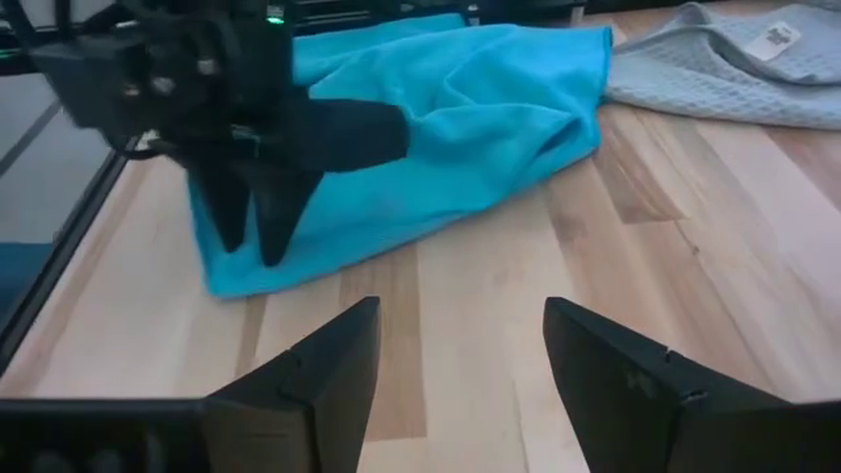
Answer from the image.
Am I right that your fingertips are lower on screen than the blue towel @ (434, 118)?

yes

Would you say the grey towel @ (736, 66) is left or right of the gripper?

right

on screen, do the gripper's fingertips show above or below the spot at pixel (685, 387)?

above

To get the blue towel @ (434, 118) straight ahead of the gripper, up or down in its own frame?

up

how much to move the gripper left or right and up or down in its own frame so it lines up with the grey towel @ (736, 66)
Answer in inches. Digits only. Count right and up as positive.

9.9, 2.6

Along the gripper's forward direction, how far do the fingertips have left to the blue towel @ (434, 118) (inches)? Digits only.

7.6

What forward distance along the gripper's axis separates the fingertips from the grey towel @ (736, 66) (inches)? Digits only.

11.3

